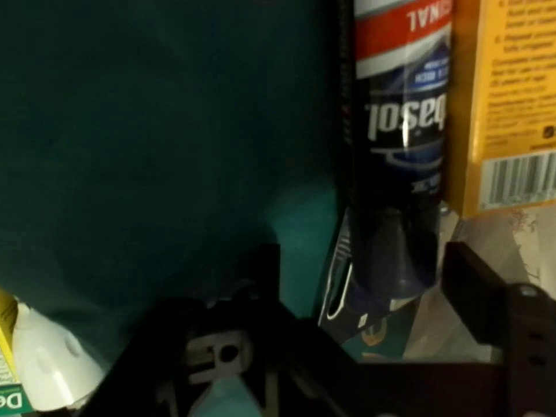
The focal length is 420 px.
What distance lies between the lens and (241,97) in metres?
0.116

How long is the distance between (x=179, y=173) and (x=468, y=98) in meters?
0.088

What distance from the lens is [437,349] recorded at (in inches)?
10.17

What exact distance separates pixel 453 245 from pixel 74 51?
137mm

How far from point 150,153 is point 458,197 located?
0.327ft

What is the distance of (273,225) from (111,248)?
0.056 meters

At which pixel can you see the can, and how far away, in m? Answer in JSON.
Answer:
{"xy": [401, 132], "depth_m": 0.127}

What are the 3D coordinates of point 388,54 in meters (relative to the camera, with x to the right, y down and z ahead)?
(0.031, -0.043, 0.117)

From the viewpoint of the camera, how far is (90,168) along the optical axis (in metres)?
0.097

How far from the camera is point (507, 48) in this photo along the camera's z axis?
0.121m

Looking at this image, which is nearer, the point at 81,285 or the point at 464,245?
the point at 81,285

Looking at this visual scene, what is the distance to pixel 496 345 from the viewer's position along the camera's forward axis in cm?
12.6

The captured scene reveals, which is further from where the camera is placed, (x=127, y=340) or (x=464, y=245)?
(x=464, y=245)

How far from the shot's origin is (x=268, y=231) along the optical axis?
14.8cm

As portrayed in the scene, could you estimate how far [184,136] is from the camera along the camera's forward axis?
4.24 inches

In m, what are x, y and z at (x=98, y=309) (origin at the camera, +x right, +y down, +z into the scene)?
(-0.049, 0.028, 0.118)

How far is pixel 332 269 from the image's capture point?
0.182 meters

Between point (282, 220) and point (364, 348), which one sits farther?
point (364, 348)

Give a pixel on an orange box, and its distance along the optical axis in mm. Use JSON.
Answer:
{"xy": [540, 110], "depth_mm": 129}
